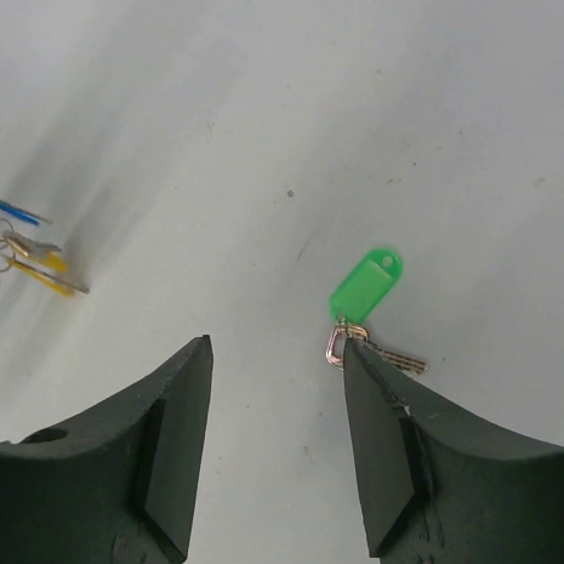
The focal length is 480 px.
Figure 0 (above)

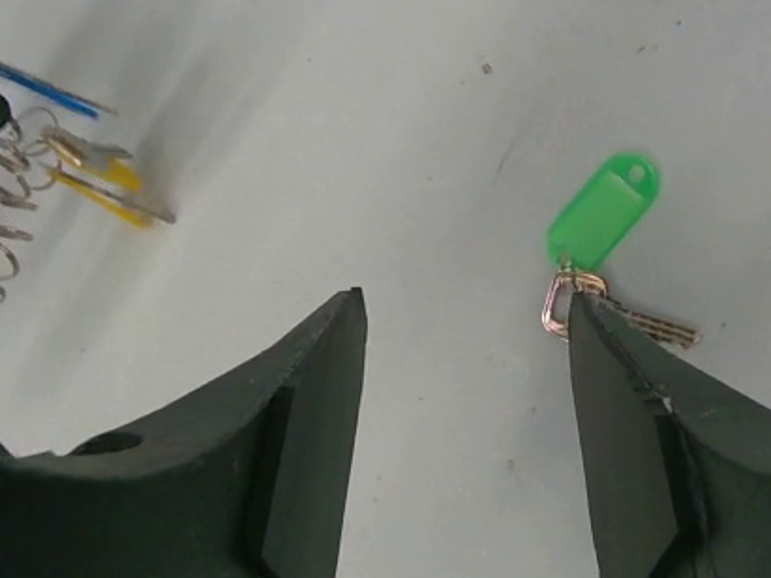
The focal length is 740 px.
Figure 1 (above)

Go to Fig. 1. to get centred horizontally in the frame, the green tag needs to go left.
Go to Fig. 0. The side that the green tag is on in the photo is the right.
